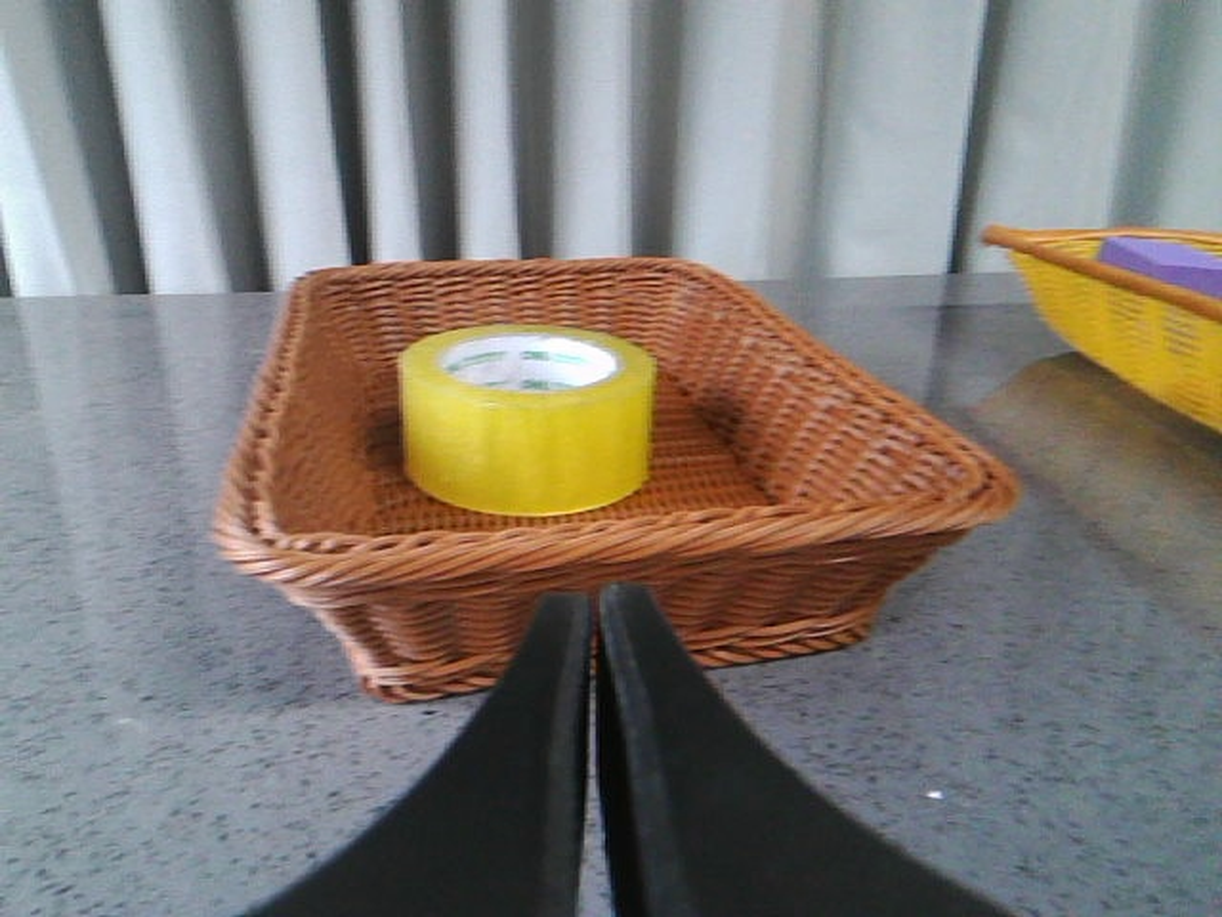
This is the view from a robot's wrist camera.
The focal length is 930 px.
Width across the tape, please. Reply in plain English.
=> 10.3cm or so.
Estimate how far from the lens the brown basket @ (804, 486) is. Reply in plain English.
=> 38.3cm or so.
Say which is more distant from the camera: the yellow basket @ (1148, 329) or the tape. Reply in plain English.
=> the yellow basket
